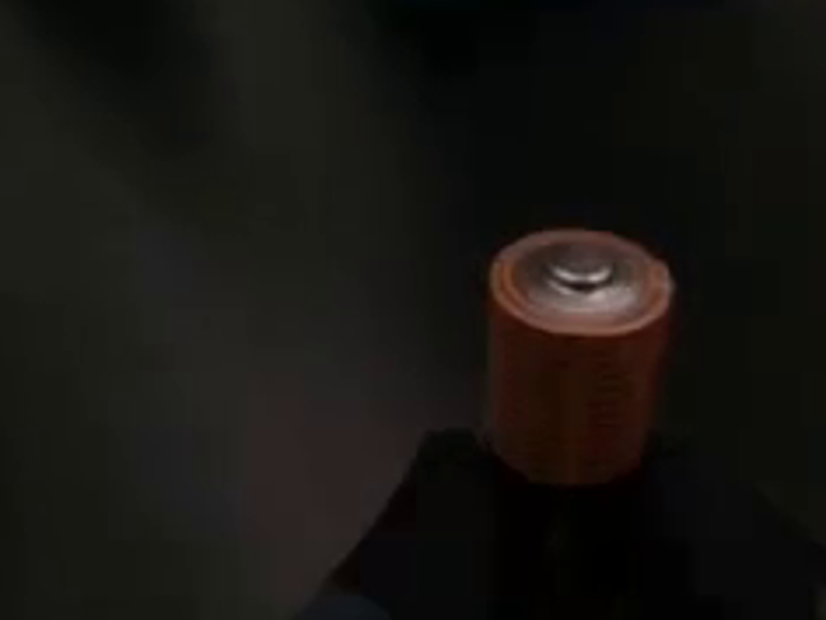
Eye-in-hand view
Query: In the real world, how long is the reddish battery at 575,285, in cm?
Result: roughly 2.1 centimetres
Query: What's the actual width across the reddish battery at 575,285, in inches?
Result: roughly 0.5 inches
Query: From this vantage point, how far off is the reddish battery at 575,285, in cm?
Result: roughly 8.8 centimetres
